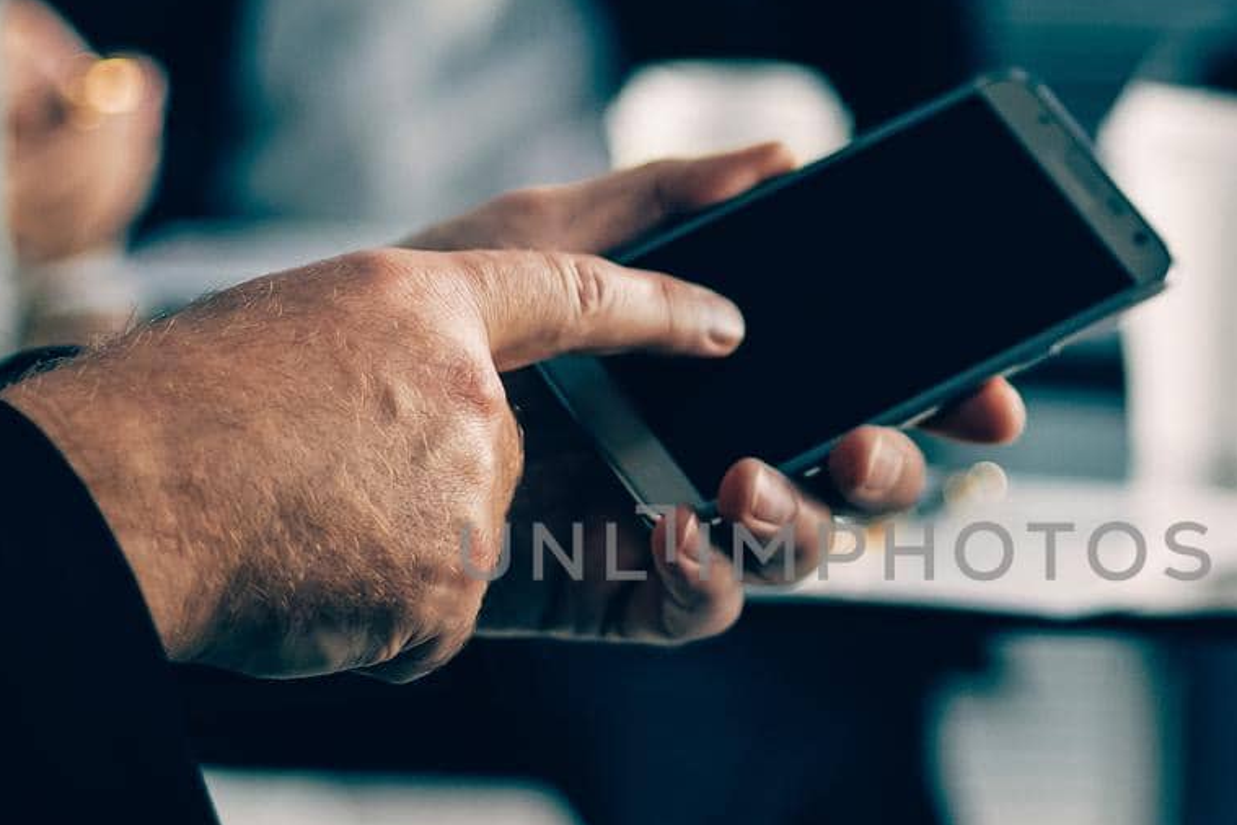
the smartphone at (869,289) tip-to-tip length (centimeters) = 13.4
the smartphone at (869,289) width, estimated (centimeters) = 6.4
